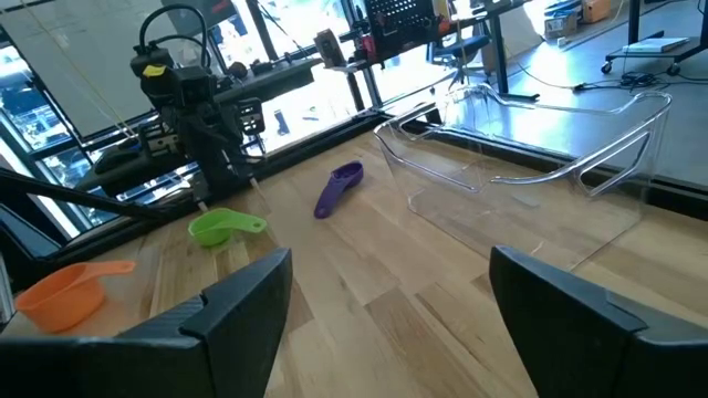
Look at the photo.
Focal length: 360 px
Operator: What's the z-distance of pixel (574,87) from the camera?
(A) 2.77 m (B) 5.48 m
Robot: A
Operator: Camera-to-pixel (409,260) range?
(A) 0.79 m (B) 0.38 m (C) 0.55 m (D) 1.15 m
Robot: B
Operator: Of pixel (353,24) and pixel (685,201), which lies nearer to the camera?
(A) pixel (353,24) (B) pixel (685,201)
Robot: B
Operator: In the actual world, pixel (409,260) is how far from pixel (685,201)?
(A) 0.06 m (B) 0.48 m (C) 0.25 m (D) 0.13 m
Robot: C
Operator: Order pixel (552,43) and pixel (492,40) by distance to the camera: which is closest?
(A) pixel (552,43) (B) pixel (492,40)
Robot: B
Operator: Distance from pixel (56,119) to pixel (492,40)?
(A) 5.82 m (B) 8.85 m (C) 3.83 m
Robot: C
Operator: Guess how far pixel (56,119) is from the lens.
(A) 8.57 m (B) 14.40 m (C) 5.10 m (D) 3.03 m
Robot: D
